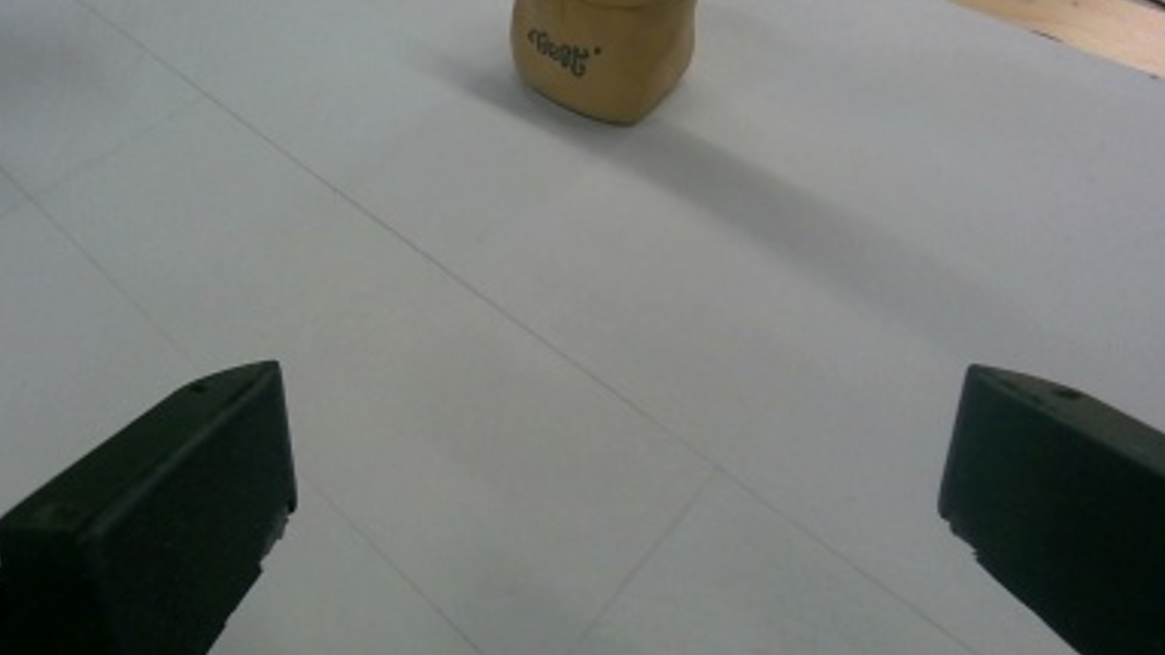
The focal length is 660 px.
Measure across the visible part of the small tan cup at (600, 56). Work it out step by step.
True size ≈ 8.0 cm
Endpoints: (514, 56), (690, 56)
Size in pixels = 690 - 514 = 176 px
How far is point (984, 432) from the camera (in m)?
0.085
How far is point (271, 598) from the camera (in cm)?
20.0
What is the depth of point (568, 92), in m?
0.296
